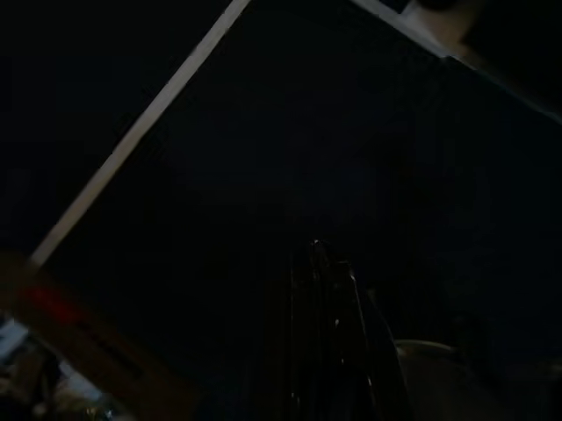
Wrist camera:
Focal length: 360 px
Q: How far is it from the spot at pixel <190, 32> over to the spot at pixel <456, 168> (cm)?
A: Straight line: 58.4 centimetres.
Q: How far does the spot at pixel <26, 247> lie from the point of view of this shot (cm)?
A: Roughly 67.0 centimetres from the viewpoint.
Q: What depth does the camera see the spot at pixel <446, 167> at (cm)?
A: Maybe 64.0 centimetres.
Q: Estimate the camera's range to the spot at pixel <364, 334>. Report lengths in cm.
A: Roughly 7.5 centimetres from the viewpoint.
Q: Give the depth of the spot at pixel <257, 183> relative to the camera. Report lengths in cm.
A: Close to 65.7 centimetres.
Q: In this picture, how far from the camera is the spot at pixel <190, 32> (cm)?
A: I'd estimate 71.5 centimetres.
